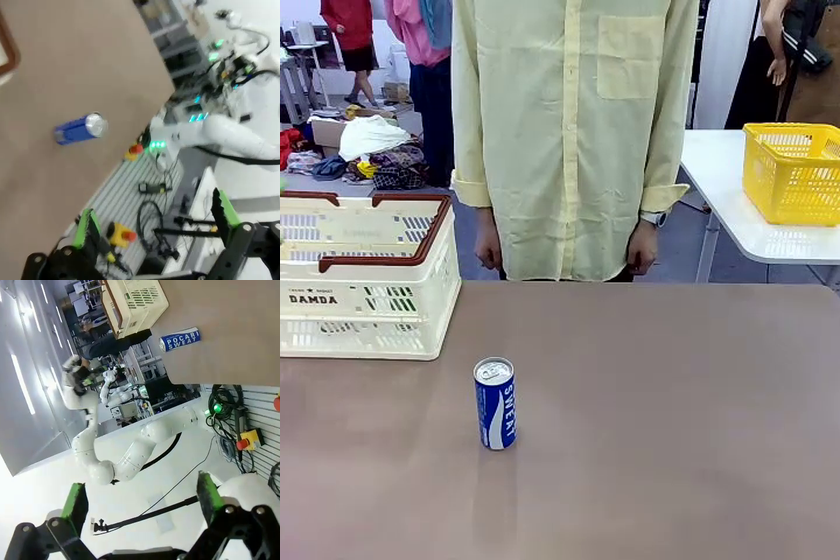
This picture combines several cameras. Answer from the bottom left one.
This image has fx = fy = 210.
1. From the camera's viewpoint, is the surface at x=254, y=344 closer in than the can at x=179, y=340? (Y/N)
Y
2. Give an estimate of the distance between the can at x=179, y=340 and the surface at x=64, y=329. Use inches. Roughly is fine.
287 inches
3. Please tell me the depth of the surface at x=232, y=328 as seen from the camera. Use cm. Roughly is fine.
46 centimetres
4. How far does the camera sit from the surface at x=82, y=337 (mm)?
6889 millimetres
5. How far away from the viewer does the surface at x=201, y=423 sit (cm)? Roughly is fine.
101 centimetres
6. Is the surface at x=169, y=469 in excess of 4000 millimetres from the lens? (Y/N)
N
